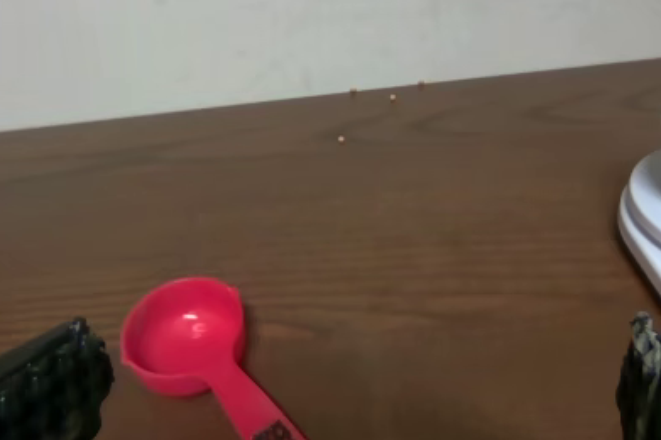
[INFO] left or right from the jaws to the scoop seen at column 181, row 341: left
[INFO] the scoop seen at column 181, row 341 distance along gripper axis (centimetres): 16.6
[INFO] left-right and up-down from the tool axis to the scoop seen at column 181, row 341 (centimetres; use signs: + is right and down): (-10.5, 15.4)
